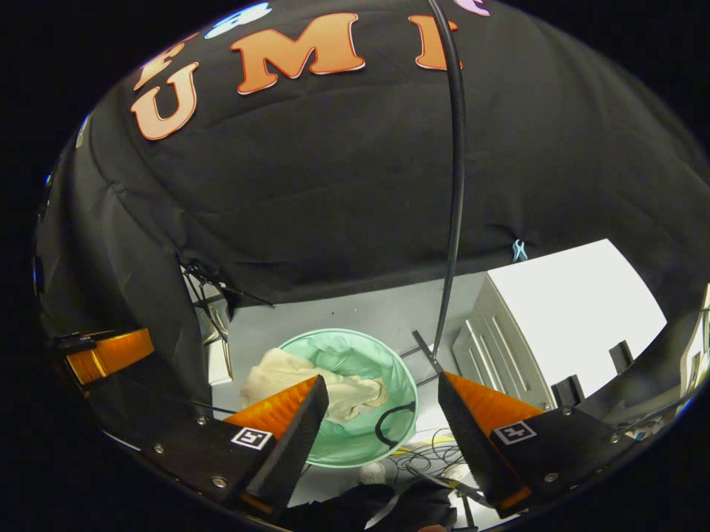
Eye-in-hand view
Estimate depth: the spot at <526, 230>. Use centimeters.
102.0 cm.
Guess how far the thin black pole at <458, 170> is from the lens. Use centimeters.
30.5 cm.
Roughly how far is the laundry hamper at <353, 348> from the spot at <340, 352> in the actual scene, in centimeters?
4.5 cm.
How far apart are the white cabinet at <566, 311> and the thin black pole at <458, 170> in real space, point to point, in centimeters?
46.3 cm.
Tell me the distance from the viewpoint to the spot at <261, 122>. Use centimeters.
55.8 cm.
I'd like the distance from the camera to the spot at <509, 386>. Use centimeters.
45.3 cm.
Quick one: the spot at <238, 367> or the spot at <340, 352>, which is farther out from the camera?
The spot at <238, 367>.
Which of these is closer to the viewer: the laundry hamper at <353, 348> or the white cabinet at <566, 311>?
The white cabinet.
